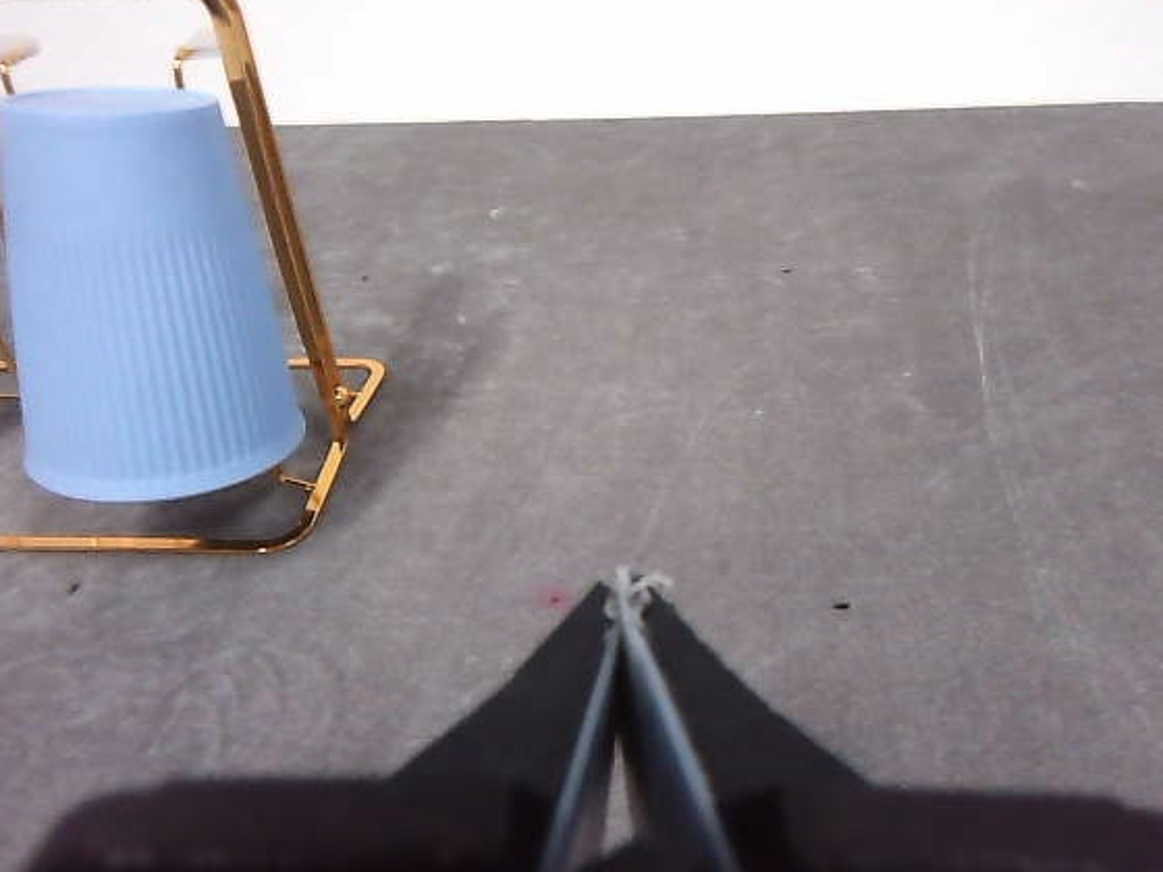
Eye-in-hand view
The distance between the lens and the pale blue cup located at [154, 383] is 26.3 centimeters.
